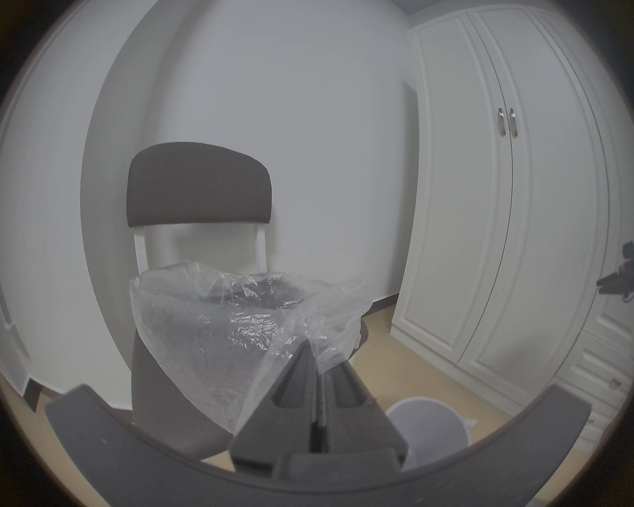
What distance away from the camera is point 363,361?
2.287ft

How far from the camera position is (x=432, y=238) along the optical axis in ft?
2.11

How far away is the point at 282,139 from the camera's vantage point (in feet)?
1.82

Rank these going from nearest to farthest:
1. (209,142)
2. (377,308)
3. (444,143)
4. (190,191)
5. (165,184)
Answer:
(165,184) < (190,191) < (209,142) < (444,143) < (377,308)

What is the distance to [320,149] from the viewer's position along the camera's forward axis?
2.077ft

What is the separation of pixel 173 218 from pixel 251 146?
0.36 m

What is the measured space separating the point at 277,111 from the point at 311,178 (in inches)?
11.61

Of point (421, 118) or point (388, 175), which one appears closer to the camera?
point (421, 118)

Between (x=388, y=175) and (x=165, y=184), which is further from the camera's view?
(x=388, y=175)

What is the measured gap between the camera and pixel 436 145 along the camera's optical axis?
558 mm

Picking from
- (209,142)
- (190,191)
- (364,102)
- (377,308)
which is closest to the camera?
(190,191)

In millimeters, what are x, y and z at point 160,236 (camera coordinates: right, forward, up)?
(-510, 438, 57)

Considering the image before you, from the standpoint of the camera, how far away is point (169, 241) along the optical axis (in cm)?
45.9

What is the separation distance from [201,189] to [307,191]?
1.323ft

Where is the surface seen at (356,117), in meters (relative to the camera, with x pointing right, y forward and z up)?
(0.188, 0.662, 0.642)

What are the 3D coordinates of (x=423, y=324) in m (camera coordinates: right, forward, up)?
(0.502, 0.689, -0.332)

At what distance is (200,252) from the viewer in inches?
20.55

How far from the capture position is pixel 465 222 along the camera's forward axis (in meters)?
0.51

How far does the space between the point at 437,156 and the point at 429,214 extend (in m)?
0.25

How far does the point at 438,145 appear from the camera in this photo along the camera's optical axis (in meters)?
0.55

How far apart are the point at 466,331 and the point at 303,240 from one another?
0.78 m

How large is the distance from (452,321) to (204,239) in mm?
1003

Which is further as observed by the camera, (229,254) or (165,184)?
(229,254)
